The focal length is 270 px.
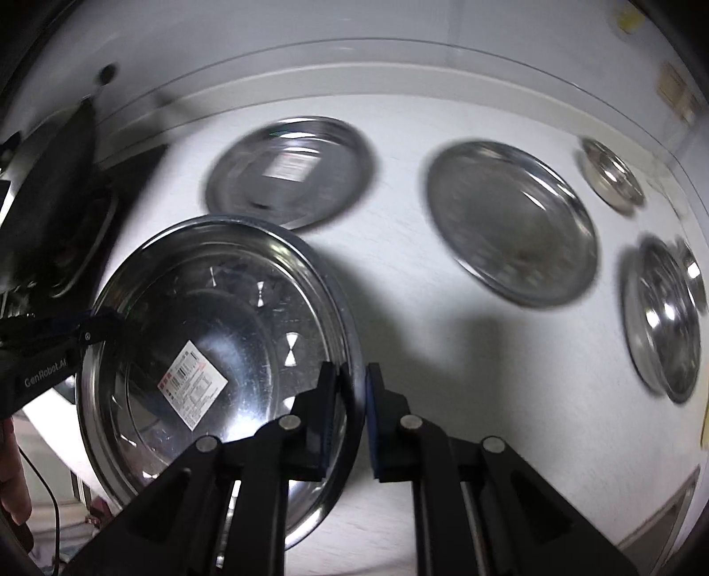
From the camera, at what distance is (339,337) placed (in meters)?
0.11

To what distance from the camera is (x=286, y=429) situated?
67 millimetres

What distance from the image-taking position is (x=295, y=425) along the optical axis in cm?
6.9

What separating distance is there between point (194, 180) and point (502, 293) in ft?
1.15

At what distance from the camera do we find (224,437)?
0.12 metres

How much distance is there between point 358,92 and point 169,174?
0.980ft

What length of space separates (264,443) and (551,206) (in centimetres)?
31.0

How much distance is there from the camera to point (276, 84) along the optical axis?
12.24 inches

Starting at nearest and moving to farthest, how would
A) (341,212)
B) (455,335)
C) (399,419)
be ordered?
1. (399,419)
2. (455,335)
3. (341,212)

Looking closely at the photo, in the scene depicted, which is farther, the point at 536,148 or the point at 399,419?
the point at 536,148

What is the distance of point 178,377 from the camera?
0.440 ft

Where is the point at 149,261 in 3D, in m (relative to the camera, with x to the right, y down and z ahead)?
(-0.135, -0.026, 0.142)

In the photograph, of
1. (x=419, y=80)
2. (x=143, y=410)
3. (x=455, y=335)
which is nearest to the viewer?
(x=143, y=410)

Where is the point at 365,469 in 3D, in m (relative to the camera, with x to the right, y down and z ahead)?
(0.008, 0.111, 0.154)

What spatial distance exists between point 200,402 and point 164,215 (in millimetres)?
241

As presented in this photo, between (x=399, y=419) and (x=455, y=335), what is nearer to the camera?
(x=399, y=419)

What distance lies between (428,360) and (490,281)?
0.08m

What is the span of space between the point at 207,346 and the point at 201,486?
10.9cm

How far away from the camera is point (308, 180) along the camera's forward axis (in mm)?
248

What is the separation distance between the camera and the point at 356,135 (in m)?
0.25

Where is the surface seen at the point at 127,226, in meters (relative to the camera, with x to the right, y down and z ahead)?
(-0.296, -0.098, 0.254)

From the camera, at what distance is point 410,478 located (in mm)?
62

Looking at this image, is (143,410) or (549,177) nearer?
(143,410)
